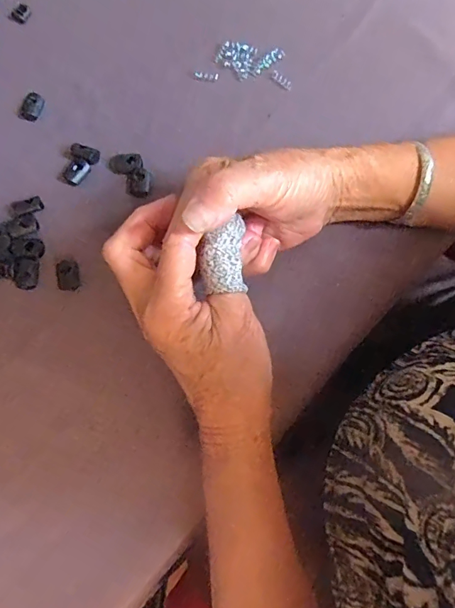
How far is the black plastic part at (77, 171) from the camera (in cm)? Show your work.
Edge pixels: (84, 160), (67, 184)
Physical span: about 2.3 cm
Span in pixels = sqrt((84 - 67)^2 + (184 - 160)^2) = 29 px
Focal length: about 440 px
Distance from the camera = focal length * physical span / span in pixels = 440 * 2.3 / 29 = 34.9 cm
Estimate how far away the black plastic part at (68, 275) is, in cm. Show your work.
Edge pixels: (68, 258), (68, 291)
Physical span: about 2.3 cm
Span in pixels = 291 - 258 = 33 px
Distance from the camera = focal length * physical span / span in pixels = 440 * 2.3 / 33 = 30.7 cm
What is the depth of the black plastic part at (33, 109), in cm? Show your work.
Edge pixels: (37, 93), (25, 120)
Physical span: about 2.4 cm
Span in pixels = sqrt((37 - 25)^2 + (120 - 93)^2) = 30 px
Distance from the camera = focal length * physical span / span in pixels = 440 * 2.4 / 30 = 35.2 cm
